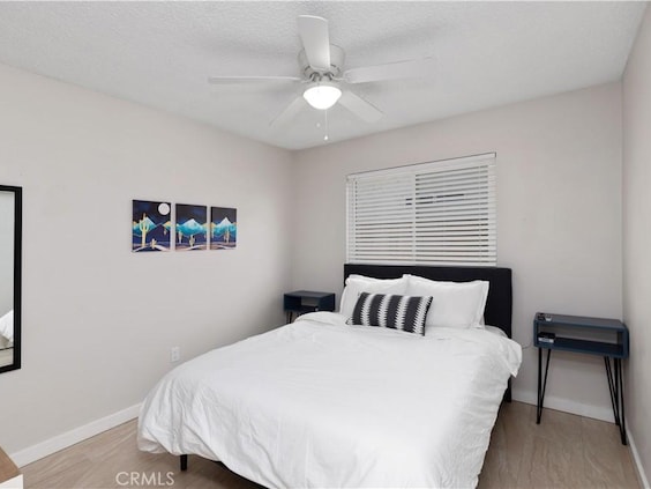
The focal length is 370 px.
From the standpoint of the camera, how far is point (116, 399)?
283 centimetres

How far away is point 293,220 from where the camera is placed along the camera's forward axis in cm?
456

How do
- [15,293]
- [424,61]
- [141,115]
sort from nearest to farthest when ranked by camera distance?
1. [424,61]
2. [15,293]
3. [141,115]

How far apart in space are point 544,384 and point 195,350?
2.97 m

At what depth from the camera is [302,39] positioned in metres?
1.72

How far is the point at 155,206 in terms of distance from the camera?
308 centimetres

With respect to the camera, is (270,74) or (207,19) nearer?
(207,19)

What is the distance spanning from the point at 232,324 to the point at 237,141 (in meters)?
1.88

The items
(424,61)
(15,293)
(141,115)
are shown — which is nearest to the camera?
(424,61)

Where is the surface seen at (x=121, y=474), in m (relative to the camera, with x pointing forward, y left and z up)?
(2.17, 1.21, -1.36)

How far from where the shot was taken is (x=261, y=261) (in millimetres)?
4128

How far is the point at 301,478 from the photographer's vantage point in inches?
59.3

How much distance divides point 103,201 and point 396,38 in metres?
2.32

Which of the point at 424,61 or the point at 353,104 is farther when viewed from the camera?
the point at 353,104

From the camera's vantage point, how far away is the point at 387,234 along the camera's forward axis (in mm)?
3880

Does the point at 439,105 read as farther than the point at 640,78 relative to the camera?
Yes

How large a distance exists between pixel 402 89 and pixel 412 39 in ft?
2.27

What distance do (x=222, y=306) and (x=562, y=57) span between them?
334 cm

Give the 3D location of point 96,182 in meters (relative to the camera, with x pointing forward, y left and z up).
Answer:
(2.71, 1.70, 0.46)

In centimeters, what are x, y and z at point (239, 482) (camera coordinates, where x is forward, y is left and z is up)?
(209, 49, -135)

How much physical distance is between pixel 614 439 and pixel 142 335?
11.6ft

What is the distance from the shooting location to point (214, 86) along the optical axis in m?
2.70

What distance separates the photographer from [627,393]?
2.62 metres
